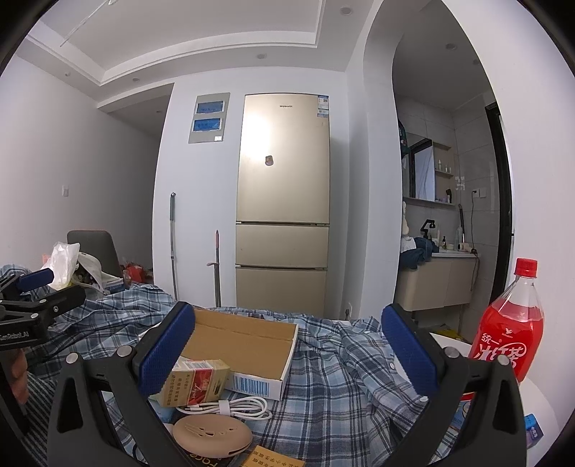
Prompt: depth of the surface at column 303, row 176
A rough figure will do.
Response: About 120 centimetres.

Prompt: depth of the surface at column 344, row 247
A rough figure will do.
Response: About 175 centimetres.

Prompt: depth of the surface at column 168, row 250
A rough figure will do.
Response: About 175 centimetres.

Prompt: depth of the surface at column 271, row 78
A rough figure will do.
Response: About 164 centimetres.

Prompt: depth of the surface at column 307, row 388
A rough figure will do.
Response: About 27 centimetres.

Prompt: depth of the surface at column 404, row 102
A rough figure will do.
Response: About 163 centimetres.

